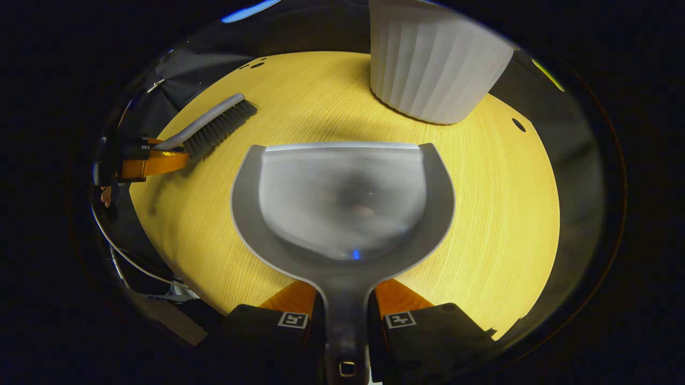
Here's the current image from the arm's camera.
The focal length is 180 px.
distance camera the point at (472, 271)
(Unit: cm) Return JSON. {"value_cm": 13.1}
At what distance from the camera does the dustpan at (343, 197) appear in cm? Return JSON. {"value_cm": 16.1}
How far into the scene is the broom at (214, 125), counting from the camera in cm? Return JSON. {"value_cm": 17.8}
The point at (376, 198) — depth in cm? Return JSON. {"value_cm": 16.0}
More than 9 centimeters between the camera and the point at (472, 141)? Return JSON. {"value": true}
